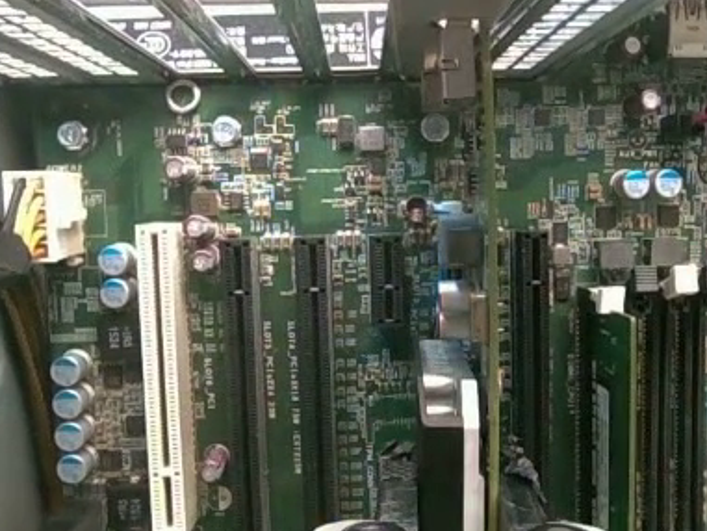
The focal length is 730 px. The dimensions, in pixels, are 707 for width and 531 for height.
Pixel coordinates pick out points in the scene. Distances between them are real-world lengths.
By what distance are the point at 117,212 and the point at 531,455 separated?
137 millimetres

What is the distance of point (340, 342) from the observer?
0.696ft

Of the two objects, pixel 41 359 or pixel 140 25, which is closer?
pixel 140 25

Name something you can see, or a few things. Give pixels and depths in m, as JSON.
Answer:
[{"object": "gpu", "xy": [451, 496], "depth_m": 0.131}, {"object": "motherboard", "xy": [310, 266], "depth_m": 0.208}]

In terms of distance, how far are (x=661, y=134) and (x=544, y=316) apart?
2.49 inches

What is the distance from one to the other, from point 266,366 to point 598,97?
0.403 feet

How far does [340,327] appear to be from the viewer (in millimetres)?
212

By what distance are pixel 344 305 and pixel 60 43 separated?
0.324ft

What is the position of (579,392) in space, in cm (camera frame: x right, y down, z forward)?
(6.6, 3.7, 21.0)

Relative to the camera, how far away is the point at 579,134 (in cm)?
20.6

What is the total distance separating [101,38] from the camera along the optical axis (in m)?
0.154

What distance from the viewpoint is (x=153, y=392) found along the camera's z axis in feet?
0.662

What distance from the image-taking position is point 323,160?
20.8 centimetres

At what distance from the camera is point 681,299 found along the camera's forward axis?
0.646 feet

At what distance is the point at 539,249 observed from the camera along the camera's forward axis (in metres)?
0.204

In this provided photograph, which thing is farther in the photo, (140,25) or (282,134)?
(282,134)

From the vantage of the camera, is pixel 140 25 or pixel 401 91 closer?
pixel 140 25

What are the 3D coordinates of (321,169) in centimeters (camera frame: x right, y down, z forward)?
(-0.9, -2.7, 20.8)
